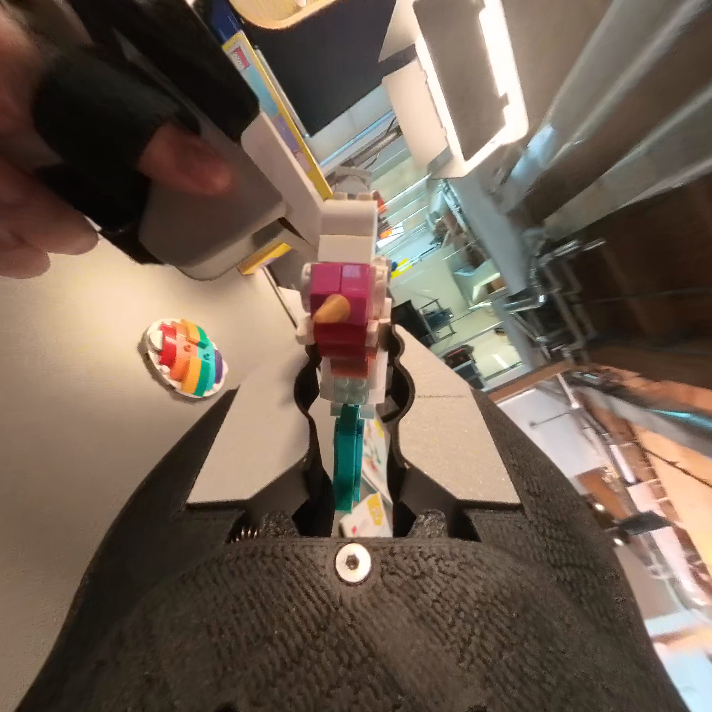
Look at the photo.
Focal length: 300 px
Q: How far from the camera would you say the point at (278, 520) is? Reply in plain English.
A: Relative to the camera, the point at (278, 520) sits at a depth of 5.9cm.
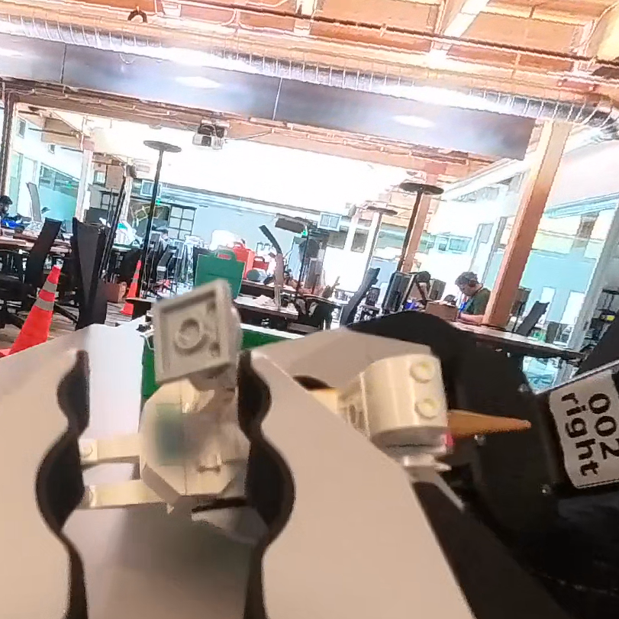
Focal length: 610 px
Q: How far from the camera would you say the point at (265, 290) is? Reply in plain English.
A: Relative to the camera, the point at (265, 290) sits at a depth of 475.6cm.
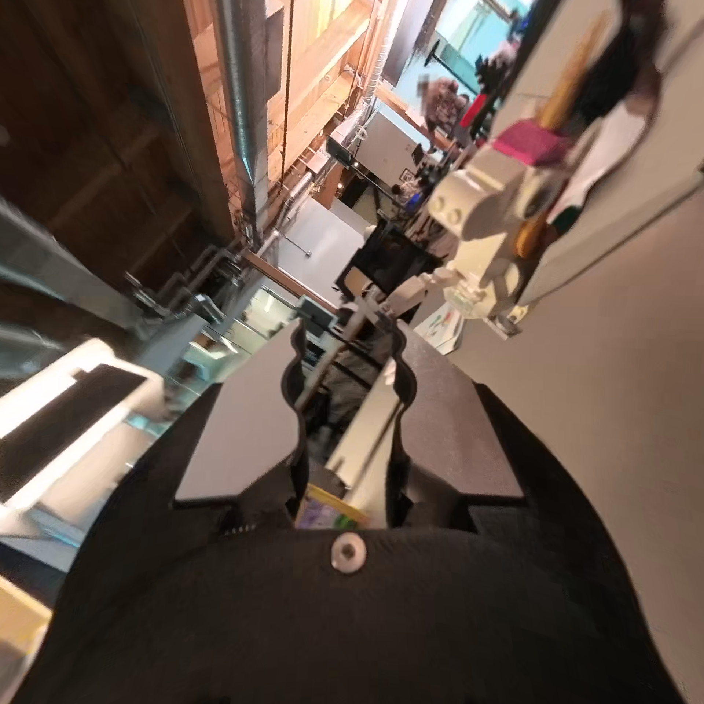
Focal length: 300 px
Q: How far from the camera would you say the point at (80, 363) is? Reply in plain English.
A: Relative to the camera, the point at (80, 363) sits at a depth of 38.9cm.
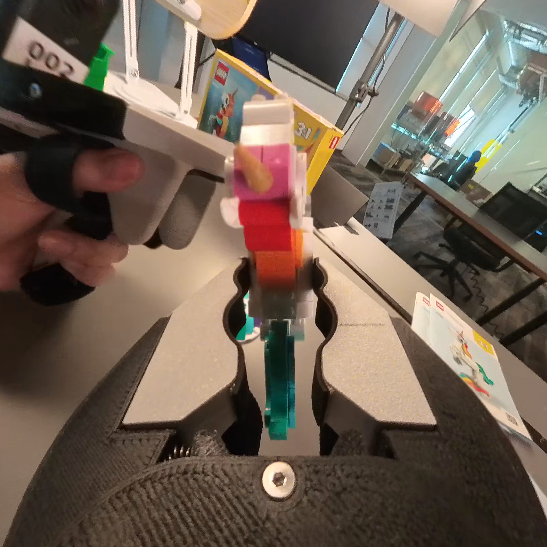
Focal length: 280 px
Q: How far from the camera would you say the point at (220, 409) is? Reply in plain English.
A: Relative to the camera, the point at (220, 409) sits at a depth of 6.8cm.
